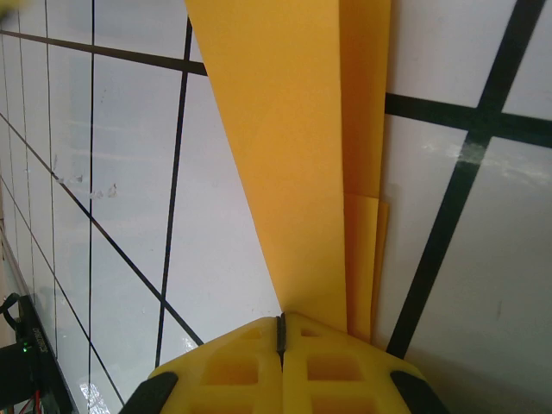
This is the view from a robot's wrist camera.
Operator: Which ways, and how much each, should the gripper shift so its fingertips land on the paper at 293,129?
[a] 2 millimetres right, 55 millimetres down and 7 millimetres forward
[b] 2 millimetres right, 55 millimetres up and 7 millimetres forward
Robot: b
